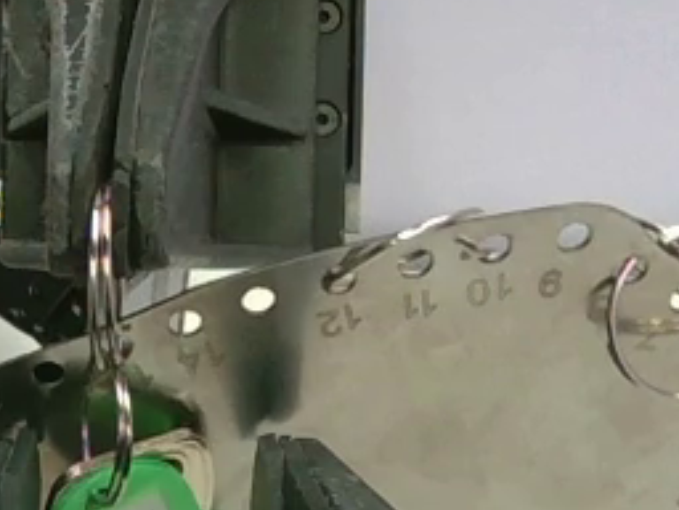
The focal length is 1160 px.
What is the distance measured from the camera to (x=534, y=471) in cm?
16.7

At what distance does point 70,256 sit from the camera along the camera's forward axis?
130 millimetres

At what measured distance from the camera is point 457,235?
15.6 centimetres

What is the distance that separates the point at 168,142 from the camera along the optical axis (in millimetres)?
135

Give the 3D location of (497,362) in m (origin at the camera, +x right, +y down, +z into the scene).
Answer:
(0.021, 0.015, 0.161)

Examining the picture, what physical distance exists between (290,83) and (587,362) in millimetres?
69

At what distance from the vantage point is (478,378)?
16.1cm

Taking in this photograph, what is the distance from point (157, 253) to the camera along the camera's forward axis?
0.430 feet

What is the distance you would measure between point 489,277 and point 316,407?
2.9 centimetres

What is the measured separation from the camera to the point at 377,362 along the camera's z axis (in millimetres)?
156

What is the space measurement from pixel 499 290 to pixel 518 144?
22.28 inches

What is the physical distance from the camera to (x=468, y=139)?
0.71 metres

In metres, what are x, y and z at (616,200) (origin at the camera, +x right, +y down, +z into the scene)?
(0.167, -0.032, 0.743)

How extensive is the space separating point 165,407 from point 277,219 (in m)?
0.05

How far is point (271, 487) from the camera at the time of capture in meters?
0.13

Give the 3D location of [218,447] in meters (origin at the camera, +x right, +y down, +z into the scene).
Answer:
(-0.016, 0.026, 0.153)
